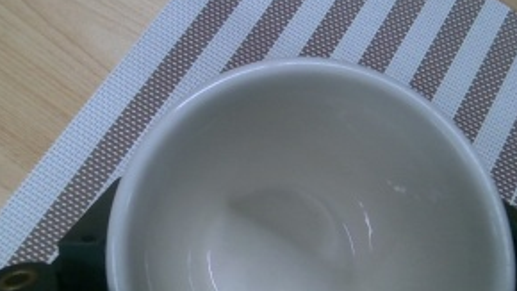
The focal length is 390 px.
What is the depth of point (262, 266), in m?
0.098
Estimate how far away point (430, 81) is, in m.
0.163
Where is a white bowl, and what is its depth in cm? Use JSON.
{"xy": [311, 254], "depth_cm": 9.9}
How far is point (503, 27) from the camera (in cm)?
17.1
